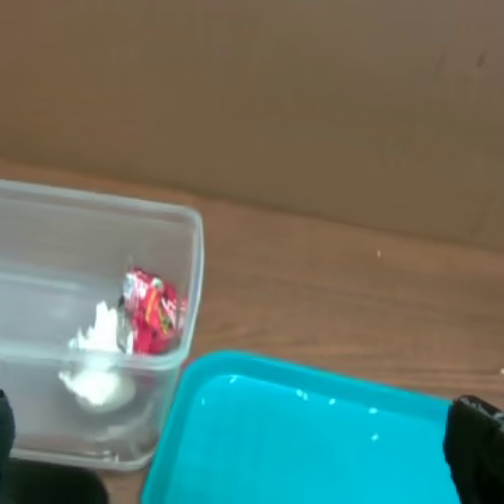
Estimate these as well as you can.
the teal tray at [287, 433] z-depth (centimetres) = 35
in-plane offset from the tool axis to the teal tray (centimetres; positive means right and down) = 4, 21
